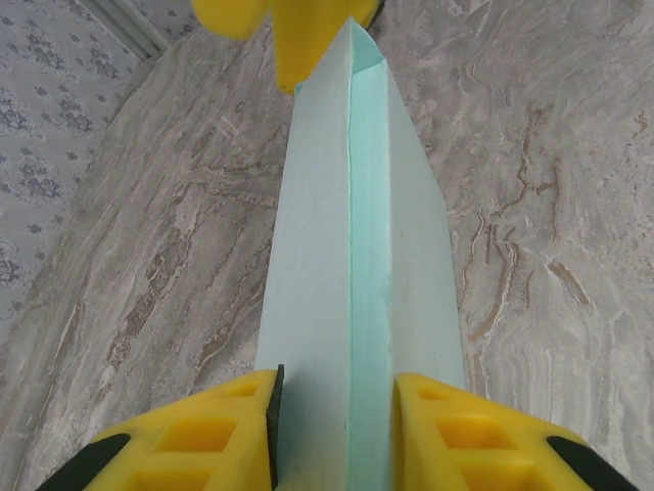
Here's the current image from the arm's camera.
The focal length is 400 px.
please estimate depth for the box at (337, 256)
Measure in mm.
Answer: 100 mm
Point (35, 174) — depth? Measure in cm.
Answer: 48.4 cm
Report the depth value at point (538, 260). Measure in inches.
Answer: 7.4 in
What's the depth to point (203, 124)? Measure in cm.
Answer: 41.9 cm
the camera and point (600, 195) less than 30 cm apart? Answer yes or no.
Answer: yes
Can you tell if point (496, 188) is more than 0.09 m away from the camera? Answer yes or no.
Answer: yes
